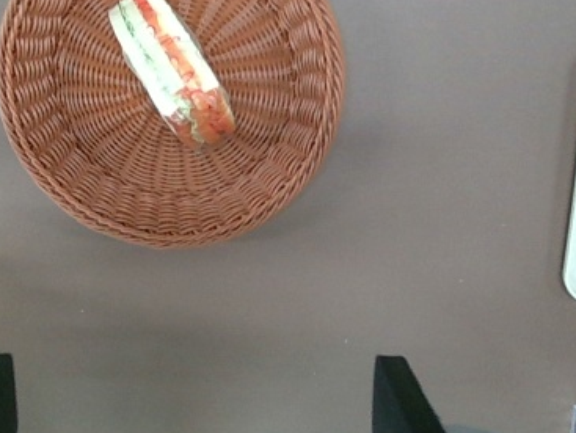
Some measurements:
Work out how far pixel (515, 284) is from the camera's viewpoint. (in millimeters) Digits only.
644
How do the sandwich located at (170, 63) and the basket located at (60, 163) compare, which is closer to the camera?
sandwich
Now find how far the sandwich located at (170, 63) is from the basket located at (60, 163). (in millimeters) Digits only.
161
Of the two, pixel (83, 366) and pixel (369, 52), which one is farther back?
pixel (83, 366)
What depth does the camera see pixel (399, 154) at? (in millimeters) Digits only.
591
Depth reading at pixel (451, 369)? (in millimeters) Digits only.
671
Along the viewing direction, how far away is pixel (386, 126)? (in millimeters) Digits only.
581
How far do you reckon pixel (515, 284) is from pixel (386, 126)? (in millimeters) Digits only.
216
